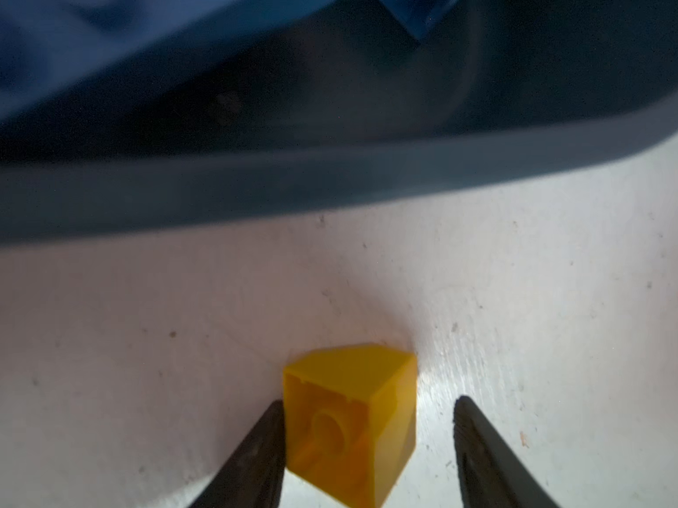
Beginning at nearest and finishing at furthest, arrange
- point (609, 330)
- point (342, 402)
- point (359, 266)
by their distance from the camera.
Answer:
point (342, 402) < point (359, 266) < point (609, 330)

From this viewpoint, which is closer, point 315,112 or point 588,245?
point 315,112

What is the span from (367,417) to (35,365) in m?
0.089

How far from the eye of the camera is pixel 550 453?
0.126 m

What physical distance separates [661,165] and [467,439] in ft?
0.478

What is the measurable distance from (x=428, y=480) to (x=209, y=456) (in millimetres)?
81

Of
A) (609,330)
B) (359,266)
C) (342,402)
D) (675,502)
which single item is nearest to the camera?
(342,402)

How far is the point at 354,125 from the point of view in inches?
3.56

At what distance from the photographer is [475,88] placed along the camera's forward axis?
9.3 cm

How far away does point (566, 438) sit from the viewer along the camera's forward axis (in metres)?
0.127

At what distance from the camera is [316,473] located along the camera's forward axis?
8.6 cm

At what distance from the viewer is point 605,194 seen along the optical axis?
0.379 ft

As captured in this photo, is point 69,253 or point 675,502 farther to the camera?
point 675,502

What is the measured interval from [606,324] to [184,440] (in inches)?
6.80

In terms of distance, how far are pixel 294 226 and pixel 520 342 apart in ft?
0.332

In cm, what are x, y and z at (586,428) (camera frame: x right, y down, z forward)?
(11.6, 7.6, 12.8)

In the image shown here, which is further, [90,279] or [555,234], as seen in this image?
[555,234]

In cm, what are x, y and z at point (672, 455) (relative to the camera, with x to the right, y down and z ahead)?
(17.9, 10.2, 14.2)

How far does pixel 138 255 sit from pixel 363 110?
76mm

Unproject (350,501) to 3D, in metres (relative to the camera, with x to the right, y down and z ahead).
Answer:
(0.003, 0.062, 0.080)

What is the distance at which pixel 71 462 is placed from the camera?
0.092 m

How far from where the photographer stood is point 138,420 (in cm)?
9.4

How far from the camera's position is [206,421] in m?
0.097
